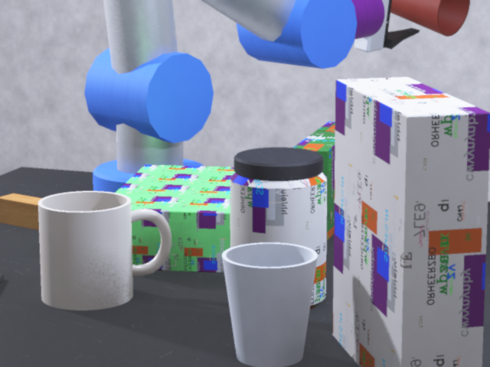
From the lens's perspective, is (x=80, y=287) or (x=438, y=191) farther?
(x=80, y=287)

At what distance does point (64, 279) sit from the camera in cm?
121.3

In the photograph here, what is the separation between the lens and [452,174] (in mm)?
952

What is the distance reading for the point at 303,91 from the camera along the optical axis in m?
4.034

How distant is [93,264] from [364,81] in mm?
294

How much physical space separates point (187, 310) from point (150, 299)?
0.046 m

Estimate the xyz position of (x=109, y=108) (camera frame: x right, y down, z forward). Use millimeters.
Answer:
(-153, -85, 1592)

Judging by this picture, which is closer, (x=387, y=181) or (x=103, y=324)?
(x=387, y=181)

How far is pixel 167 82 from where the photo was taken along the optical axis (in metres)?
1.557

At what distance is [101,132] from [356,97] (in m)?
3.404

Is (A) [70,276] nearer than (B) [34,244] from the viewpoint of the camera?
Yes

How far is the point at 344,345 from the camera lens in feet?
3.649

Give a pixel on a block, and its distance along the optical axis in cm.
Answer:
(20, 211), 150.0 cm

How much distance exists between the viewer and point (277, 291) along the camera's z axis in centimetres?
105.3

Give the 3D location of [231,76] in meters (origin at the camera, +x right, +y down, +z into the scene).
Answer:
(-0.040, -0.315, 4.140)

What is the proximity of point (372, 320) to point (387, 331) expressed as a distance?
3.6 centimetres

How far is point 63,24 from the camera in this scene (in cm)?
440.0

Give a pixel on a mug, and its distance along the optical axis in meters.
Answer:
[92, 249], 1.206 meters

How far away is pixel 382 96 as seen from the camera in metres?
1.016
